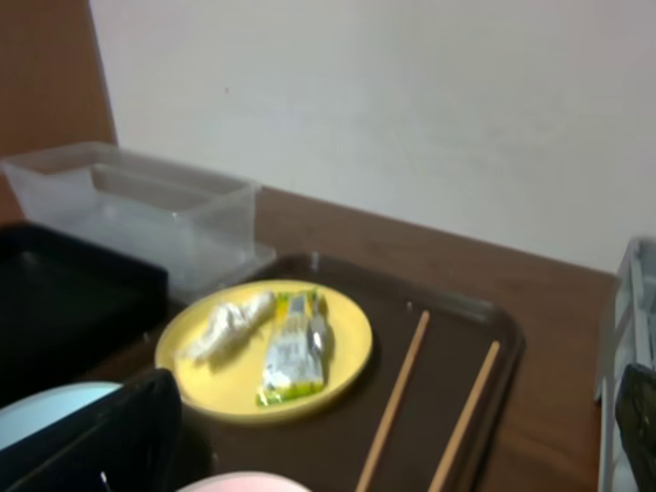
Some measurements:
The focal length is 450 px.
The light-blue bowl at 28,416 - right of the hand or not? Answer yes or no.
no
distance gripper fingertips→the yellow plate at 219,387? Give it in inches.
about 12.4 inches
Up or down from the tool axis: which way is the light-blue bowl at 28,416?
down
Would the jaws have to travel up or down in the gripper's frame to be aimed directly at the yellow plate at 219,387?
down
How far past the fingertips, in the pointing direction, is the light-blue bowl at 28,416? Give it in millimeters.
about 139 millimeters
